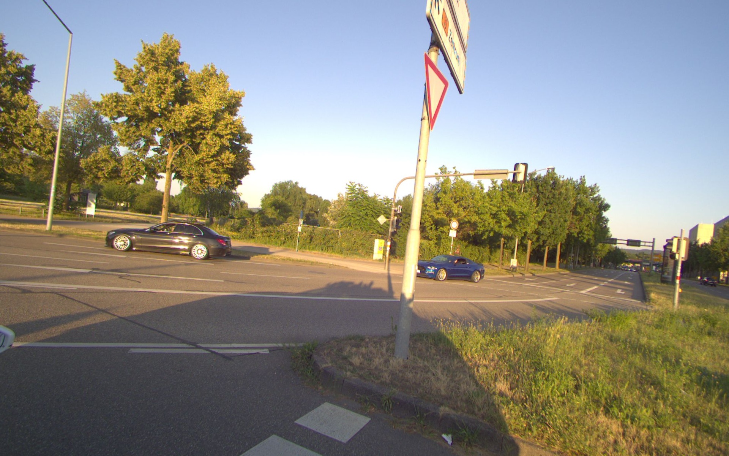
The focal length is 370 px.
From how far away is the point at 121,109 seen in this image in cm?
1828

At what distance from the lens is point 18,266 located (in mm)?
8569

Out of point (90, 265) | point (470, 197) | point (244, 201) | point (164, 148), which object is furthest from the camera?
point (244, 201)

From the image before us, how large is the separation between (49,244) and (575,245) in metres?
79.3

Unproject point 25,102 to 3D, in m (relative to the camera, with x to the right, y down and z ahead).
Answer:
(-17.56, -6.74, 19.32)

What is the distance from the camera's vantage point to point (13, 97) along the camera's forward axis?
19.8 m

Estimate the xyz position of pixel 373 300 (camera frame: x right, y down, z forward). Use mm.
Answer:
(195, 1616, 10147)

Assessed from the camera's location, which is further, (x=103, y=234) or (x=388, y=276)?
(x=103, y=234)

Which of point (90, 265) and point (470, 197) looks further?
point (470, 197)

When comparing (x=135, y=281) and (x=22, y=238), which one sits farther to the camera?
(x=22, y=238)

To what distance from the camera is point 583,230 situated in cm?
5318

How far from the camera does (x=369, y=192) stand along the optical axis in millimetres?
32297

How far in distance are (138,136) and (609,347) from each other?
72.4ft

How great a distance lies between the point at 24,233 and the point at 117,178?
183 inches

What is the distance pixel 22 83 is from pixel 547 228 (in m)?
43.0

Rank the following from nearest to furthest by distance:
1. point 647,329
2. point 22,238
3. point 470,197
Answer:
point 647,329 → point 22,238 → point 470,197

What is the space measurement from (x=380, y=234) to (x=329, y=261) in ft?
31.4

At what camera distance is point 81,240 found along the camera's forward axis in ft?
57.1

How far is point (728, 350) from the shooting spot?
7198 mm

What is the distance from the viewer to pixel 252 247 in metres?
25.0

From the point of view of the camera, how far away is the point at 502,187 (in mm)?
33764

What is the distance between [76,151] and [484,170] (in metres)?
28.9

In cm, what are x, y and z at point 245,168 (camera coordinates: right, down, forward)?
(-705, -395, 2193)
